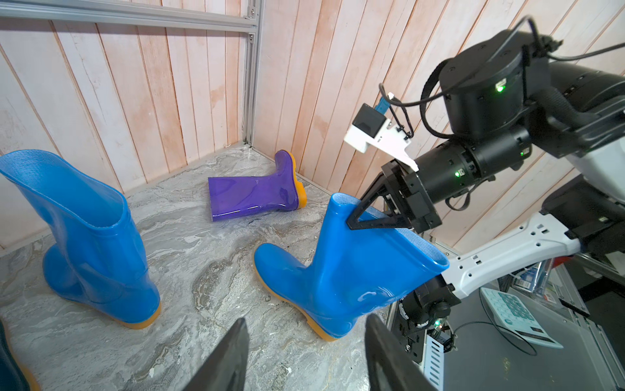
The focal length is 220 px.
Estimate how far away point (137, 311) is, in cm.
35.2
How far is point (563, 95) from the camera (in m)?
0.201
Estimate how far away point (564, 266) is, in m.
0.758
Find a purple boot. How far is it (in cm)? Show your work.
Location: (242, 196)
Edge pixels: (209, 191), (296, 178)
Apparent size = sqrt((296 - 209)^2 + (191 - 178)^2) = 88 px
Real size: about 25.0 cm
Distance = focal length * real size / apparent size = 220 * 25.0 / 88 = 62.5 cm
